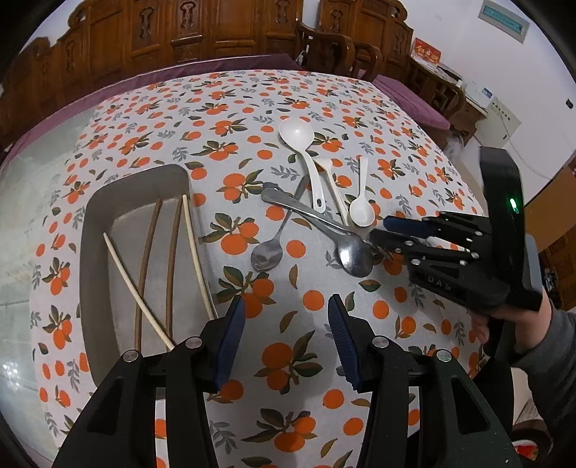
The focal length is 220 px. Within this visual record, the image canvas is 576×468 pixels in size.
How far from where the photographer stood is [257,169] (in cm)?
27.9

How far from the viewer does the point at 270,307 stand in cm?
20.2

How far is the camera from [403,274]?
24.2 cm

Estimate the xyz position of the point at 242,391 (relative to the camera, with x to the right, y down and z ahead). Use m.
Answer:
(-0.040, 0.129, 0.161)

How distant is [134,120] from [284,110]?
11.96 inches

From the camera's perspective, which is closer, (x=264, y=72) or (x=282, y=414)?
(x=282, y=414)

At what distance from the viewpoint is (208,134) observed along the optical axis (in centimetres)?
30.3

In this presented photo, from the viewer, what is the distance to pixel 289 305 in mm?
206

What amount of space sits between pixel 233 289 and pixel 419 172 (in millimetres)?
383

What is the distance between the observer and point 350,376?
74 millimetres

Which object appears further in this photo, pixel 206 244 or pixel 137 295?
pixel 206 244

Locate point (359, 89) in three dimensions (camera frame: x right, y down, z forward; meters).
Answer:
(0.213, -0.458, 0.510)

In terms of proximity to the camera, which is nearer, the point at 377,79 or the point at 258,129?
the point at 258,129

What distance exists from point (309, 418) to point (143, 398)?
16.4 centimetres

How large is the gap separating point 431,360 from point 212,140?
352 millimetres

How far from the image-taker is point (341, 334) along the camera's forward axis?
0.318 feet

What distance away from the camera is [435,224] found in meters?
0.190

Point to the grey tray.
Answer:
(90, 259)
